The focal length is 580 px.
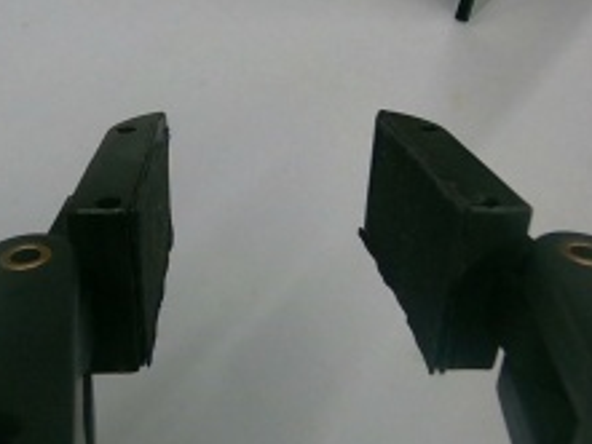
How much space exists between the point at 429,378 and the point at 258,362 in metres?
0.046

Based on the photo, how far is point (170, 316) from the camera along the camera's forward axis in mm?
150

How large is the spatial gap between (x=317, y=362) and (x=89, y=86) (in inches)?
4.25

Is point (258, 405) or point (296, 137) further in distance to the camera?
point (296, 137)

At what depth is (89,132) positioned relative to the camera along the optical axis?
16.9cm

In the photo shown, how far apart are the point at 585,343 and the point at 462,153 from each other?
0.038 m

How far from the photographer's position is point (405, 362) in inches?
6.31

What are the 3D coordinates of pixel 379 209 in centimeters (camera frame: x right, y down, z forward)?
(1.5, -0.2, 10.7)

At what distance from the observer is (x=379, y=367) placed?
0.158 meters

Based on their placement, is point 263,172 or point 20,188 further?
point 263,172

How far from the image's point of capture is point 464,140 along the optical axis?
0.203m

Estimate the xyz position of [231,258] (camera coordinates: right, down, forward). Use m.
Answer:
(-0.018, 0.010, 0.162)

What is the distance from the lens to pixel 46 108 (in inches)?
6.64

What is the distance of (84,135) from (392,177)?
10.5 cm

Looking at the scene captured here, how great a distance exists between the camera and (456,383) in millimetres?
161

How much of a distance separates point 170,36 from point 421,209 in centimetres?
13.5

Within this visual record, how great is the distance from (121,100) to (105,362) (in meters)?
0.114

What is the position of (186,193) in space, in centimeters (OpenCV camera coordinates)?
(-3.2, -0.8, 16.7)

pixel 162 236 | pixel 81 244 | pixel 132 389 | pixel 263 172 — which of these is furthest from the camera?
pixel 263 172

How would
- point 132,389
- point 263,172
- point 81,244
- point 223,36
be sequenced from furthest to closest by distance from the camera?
1. point 223,36
2. point 263,172
3. point 132,389
4. point 81,244

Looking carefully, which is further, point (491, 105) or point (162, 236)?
point (491, 105)

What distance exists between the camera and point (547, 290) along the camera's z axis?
0.241 feet

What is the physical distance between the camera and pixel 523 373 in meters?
0.077
